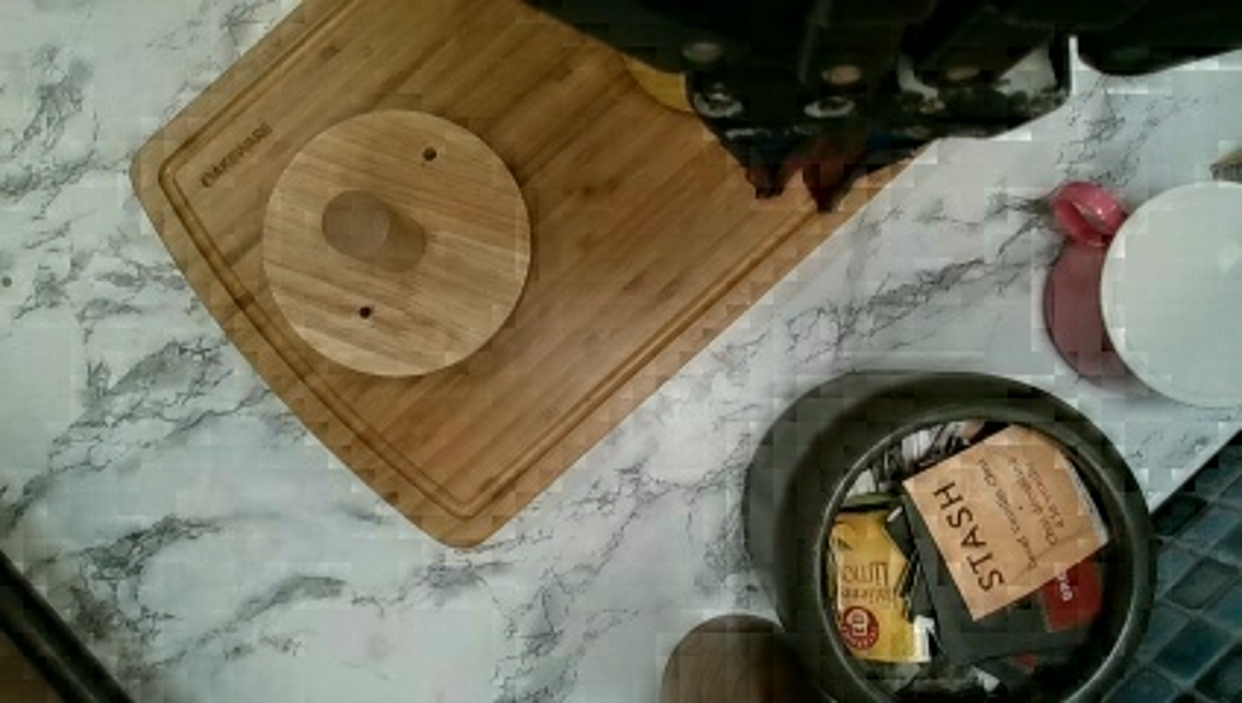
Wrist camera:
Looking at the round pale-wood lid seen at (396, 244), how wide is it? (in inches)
5.5 inches
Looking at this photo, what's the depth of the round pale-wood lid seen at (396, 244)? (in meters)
0.435 meters
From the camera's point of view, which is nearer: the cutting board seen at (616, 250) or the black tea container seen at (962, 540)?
the black tea container
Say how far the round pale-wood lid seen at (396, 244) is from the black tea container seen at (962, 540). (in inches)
11.4 inches
